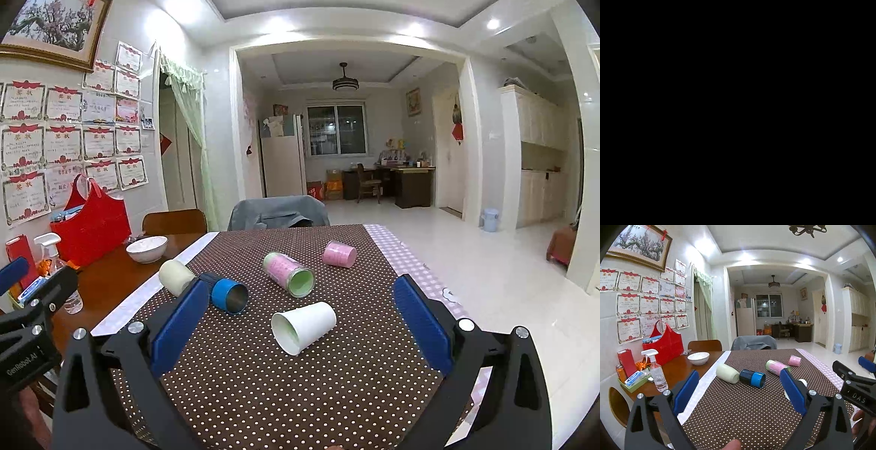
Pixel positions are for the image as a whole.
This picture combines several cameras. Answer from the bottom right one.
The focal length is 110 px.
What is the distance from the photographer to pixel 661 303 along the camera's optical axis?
2.890 feet

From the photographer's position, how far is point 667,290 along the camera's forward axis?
0.960 m

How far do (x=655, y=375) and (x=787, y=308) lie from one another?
5.681m

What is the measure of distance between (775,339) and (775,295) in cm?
226.5

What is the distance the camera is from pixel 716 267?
232.5cm

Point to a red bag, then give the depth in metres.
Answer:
(666, 344), 0.768 metres

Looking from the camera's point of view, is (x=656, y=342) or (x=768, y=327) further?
(x=768, y=327)

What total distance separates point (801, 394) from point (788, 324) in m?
5.223

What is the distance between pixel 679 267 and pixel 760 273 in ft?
10.548

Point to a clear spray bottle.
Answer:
(655, 371)

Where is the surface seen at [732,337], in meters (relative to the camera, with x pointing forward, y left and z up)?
(2.956, 0.167, 0.089)

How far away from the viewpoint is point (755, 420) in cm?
26.3

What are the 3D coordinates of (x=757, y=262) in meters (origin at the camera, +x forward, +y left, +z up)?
(2.142, -0.500, 2.013)

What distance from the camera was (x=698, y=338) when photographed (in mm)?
2540

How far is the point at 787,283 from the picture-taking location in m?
4.226

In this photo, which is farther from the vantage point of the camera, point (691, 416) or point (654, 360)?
point (654, 360)

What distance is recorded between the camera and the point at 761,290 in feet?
15.975

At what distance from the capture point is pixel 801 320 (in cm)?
457.7
